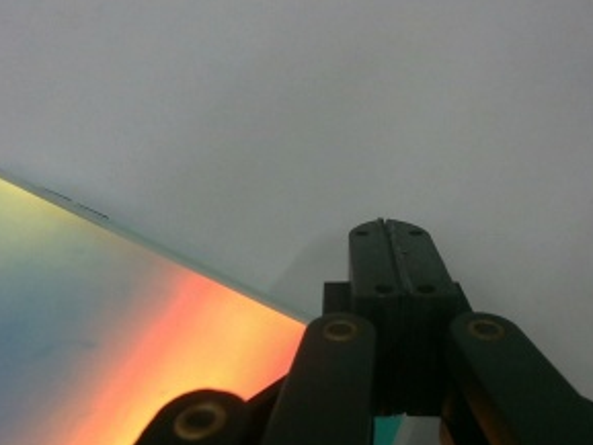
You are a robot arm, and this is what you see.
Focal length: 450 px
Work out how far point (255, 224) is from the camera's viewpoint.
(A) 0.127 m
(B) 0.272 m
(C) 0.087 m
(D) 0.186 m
A
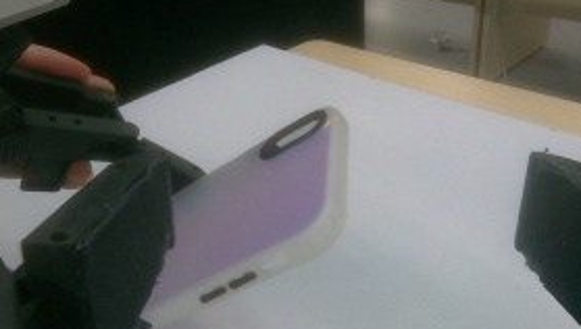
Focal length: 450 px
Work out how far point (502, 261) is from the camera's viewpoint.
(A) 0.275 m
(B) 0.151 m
A
